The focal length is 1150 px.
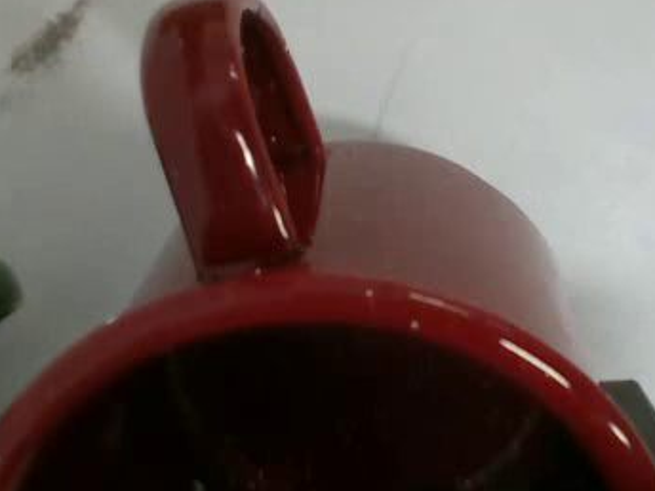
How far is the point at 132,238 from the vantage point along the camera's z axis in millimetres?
261

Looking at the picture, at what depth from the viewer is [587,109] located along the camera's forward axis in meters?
0.254

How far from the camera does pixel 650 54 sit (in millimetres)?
251

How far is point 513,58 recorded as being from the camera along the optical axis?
253 mm

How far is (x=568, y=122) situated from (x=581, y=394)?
0.131 metres

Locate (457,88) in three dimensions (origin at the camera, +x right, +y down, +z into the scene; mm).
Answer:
(29, -35, 254)

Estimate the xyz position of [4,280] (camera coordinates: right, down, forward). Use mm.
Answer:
(-58, 7, 214)

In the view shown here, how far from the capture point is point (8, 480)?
0.143 meters

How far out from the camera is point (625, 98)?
9.96 inches

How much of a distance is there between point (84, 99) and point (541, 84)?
0.327ft

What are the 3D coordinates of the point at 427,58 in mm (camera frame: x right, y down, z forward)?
(22, -41, 254)

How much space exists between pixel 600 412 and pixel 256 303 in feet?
0.140

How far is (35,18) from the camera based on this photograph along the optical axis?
0.255 meters

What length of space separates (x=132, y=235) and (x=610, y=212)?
0.107m

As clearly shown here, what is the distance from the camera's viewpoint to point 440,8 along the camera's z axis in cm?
25.2

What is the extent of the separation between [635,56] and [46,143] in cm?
13.0

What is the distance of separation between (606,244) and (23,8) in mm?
137

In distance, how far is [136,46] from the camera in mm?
254
